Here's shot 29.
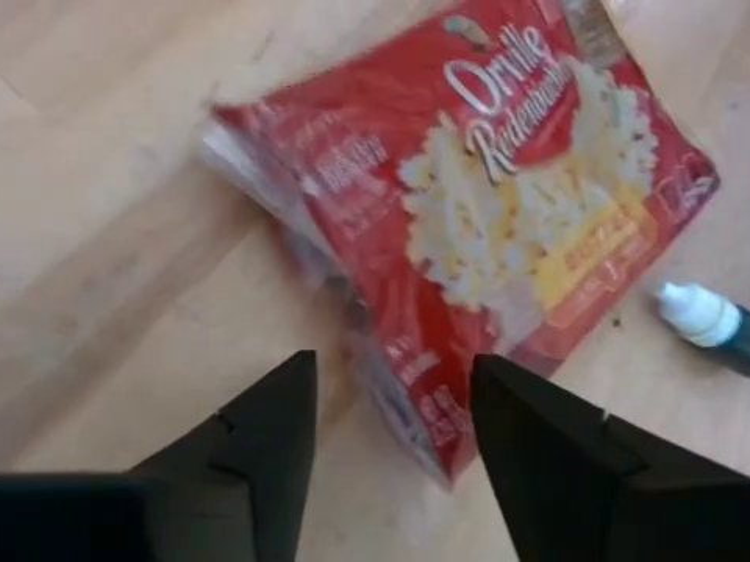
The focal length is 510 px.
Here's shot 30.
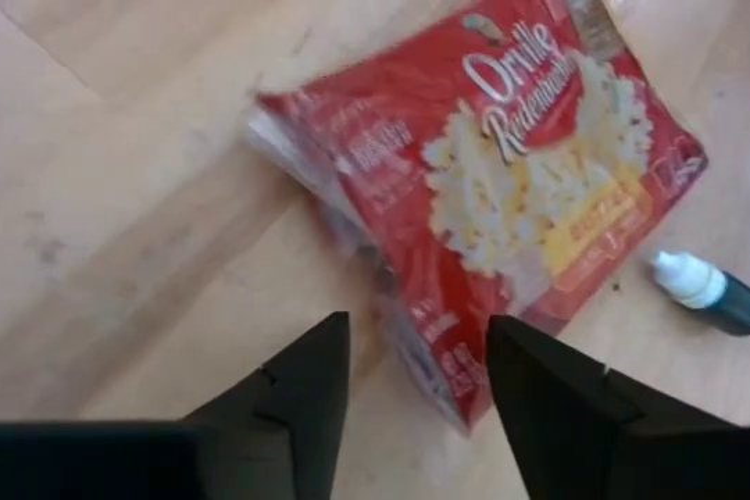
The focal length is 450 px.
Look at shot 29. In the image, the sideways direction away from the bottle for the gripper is left.
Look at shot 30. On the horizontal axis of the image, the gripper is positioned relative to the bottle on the left.
